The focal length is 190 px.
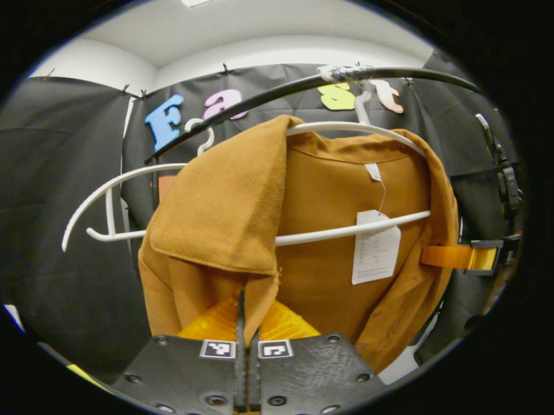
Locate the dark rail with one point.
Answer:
(284, 92)

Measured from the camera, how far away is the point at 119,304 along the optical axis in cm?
46.7

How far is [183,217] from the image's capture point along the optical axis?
0.092 m

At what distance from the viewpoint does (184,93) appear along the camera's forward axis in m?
0.665

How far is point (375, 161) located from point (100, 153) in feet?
3.171

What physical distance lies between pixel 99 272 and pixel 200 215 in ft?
2.645

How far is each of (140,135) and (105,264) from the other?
2.356 feet

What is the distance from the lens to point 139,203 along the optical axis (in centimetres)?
67.1

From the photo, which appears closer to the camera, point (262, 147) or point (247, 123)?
point (262, 147)

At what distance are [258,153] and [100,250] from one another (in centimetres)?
82.2

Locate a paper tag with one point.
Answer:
(374, 253)

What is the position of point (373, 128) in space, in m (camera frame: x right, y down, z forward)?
(0.084, -0.075, 0.128)

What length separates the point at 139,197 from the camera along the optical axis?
0.670 metres

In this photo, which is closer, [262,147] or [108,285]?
[262,147]

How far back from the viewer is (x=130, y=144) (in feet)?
2.129

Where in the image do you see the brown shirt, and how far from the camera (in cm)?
[331, 196], 14.9 cm

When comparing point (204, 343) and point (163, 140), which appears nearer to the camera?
point (204, 343)

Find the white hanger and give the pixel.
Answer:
[355,229]

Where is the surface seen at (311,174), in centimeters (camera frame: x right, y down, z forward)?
(2.8, -3.0, 14.5)

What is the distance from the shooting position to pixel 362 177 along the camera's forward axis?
5.97 inches

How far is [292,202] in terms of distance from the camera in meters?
0.144
